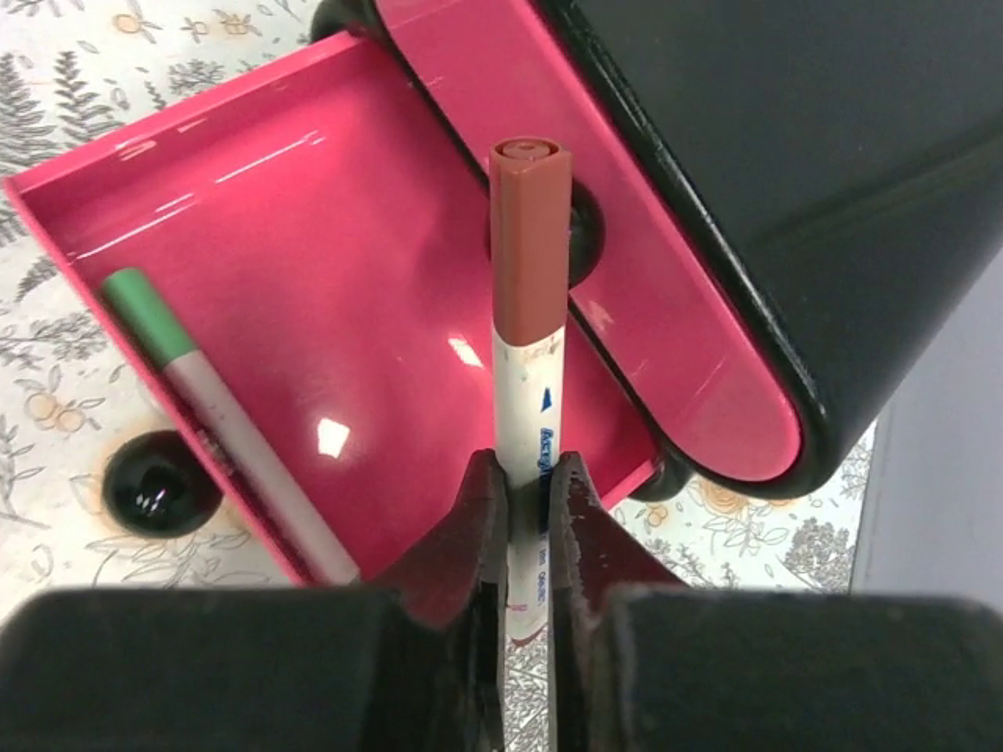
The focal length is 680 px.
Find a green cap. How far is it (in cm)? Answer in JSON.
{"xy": [132, 296], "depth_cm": 18.2}
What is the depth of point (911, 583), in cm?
45.2
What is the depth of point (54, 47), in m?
0.262
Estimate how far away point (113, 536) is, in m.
0.245
